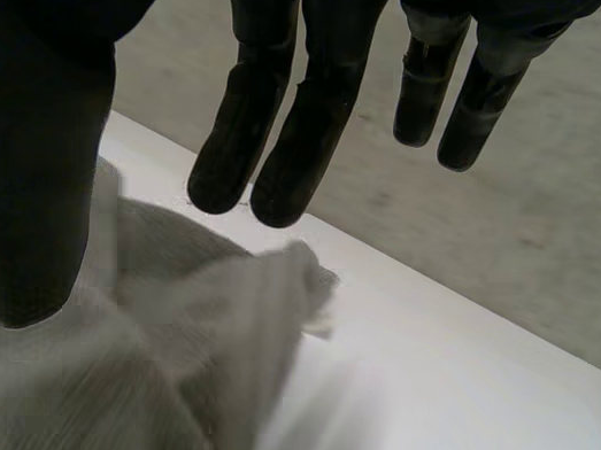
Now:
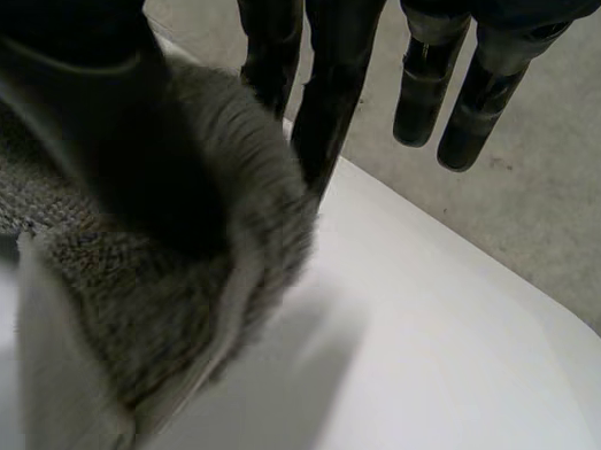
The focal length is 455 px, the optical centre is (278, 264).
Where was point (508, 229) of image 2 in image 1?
[549, 306]
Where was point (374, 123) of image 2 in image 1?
[401, 214]
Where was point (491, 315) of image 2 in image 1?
[539, 419]
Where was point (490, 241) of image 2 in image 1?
[532, 319]
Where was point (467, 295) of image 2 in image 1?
[512, 399]
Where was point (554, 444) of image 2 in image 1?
out of view
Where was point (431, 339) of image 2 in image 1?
out of view
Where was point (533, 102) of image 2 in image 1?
[555, 184]
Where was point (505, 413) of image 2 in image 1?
out of view
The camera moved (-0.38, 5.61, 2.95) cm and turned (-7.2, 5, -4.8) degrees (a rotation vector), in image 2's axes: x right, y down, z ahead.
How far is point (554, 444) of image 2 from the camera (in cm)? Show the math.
Same point in image 1: out of view, so can't triangulate
Estimated depth: about 24.9 cm
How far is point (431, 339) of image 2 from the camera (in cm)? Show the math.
Same point in image 1: out of view, so can't triangulate
Estimated depth: about 27.8 cm
